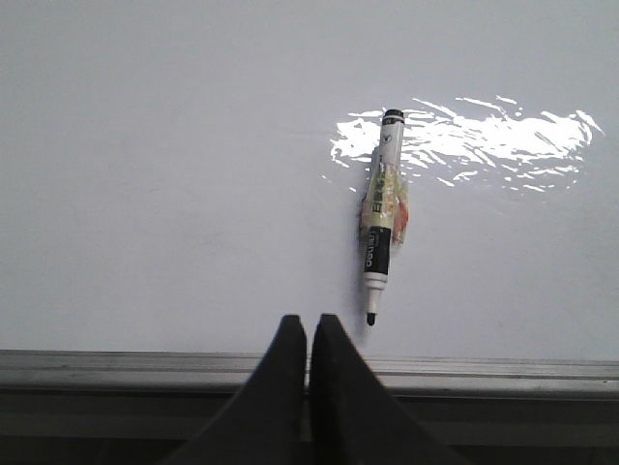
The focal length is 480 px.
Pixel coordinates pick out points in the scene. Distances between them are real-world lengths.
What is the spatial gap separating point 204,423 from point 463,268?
180mm

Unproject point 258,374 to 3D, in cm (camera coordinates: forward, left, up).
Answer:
(8.5, 0.9, -2.8)

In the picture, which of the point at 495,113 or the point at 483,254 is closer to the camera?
the point at 483,254

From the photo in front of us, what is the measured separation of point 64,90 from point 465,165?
0.27 meters

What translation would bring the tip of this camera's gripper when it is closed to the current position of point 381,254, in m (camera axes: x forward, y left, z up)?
(0.160, -0.042, 0.009)

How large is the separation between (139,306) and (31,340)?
5.9 cm

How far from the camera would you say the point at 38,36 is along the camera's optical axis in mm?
330

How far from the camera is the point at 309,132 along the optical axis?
318 millimetres

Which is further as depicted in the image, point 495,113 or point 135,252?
point 495,113

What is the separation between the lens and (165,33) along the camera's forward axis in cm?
33.6

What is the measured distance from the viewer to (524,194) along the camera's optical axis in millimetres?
319

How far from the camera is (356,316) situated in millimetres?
282

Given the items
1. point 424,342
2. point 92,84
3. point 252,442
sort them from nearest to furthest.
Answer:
point 252,442 < point 424,342 < point 92,84

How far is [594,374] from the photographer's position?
0.929ft

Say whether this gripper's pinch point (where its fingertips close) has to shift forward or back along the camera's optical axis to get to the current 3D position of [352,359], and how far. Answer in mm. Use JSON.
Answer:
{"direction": "back", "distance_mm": 26}

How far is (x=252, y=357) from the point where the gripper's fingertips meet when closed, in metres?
0.16

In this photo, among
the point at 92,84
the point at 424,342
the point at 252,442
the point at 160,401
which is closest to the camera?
the point at 252,442

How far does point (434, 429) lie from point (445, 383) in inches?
1.40

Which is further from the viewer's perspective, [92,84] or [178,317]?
[92,84]

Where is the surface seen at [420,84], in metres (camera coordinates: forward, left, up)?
(0.335, -0.077, 0.090)

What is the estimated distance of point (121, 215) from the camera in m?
0.29

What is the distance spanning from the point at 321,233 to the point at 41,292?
16.5 centimetres

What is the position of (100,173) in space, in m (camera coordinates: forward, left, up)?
(0.300, 0.131, 0.024)

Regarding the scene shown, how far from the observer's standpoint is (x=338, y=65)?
0.34m

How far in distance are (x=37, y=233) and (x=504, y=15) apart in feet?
1.15

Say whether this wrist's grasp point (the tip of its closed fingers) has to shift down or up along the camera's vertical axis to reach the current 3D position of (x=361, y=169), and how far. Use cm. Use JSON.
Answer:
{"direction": "up", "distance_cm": 6.2}

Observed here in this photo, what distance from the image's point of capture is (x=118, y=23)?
13.27 inches
